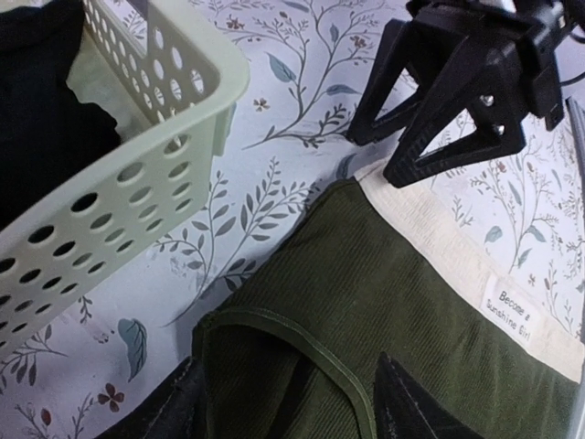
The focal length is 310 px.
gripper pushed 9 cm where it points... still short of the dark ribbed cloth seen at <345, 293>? No.
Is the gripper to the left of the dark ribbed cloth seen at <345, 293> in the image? Yes.
